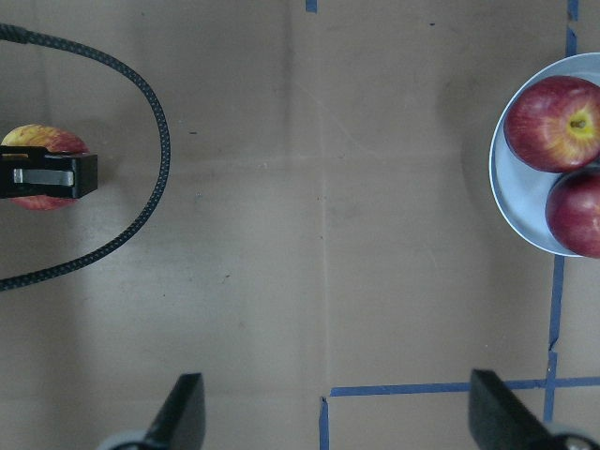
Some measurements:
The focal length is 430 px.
What left-right shift would put the TCP in line with the apple at <553, 121>, in cm?
Answer:
right by 18.4
Along the gripper's pointing direction, would the apple at <553, 121> lie beyond a 9 centimetres advance?
Answer:
Yep.
Along the hand's up/down axis, how far is the apple at <553, 121> from the gripper's pointing line, in cm?
Answer:
up by 12.3
